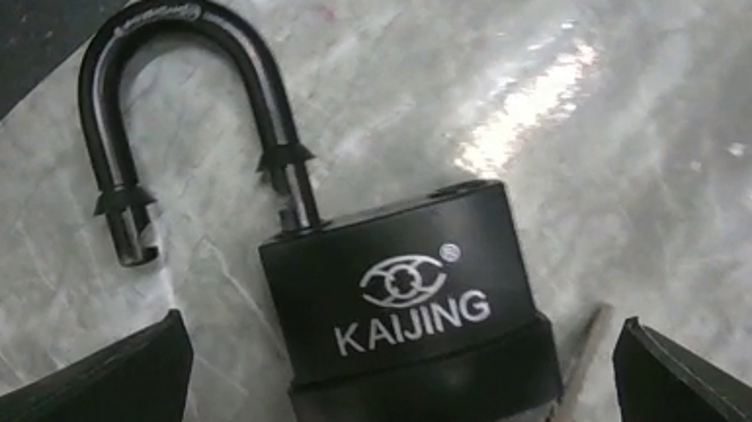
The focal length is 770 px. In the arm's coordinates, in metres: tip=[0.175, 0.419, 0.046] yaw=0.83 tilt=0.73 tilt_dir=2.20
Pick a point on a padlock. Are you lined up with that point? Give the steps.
Padlock: pixel (417, 333)
Spot straight below the gripper: (393, 340)
Gap right in the picture: about 0.005 m
Gap up in the picture: about 0.002 m
Picture right, in the arm's axes = (cos(yaw), sin(yaw)) = (cos(0.83), sin(0.83)) = (0.675, 0.738)
Picture up, in the arm's axes = (-sin(yaw), cos(yaw)) = (-0.738, 0.675)
Move = gap right * picture right + gap up * picture up = 0.005 * (0.675, 0.738) + 0.002 * (-0.738, 0.675) = (0.002, 0.005) m
Goal = tip + move = (0.175, 0.419) + (0.002, 0.005) = (0.177, 0.424) m
Distance to move = sqrt(0.002^2 + 0.005^2) = 0.005 m
Lined up (within 0.02 m)? 0.005 < 0.02, so yes
